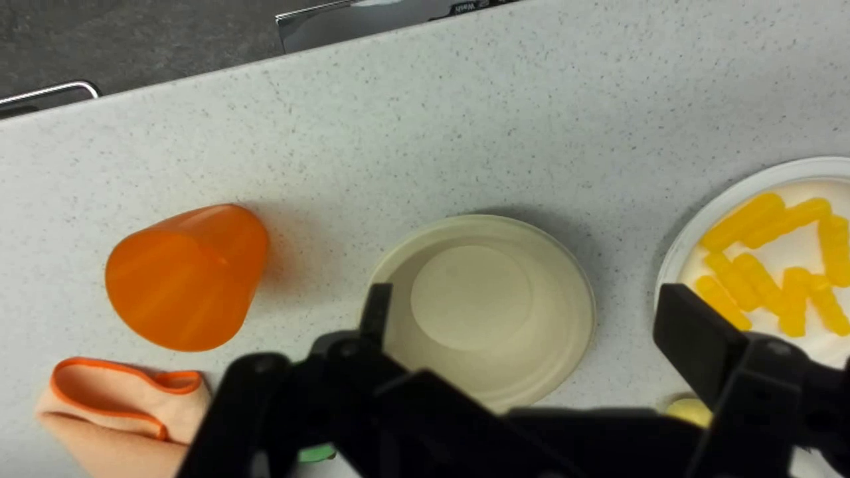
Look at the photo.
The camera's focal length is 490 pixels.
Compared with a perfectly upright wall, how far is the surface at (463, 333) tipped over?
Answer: roughly 89 degrees
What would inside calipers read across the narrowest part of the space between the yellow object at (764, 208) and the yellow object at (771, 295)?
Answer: roughly 1.5 cm
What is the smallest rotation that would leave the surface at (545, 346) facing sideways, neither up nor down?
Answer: roughly 46 degrees
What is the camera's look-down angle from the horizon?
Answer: roughly 68 degrees
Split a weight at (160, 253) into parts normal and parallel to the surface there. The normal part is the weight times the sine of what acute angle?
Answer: roughly 87 degrees
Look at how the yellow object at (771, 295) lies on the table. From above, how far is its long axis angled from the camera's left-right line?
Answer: roughly 47 degrees
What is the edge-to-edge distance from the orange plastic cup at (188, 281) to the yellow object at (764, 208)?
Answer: roughly 28.4 cm
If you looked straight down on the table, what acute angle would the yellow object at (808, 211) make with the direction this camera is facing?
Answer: roughly 58 degrees
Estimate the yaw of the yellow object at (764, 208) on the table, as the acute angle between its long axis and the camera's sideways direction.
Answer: roughly 38 degrees
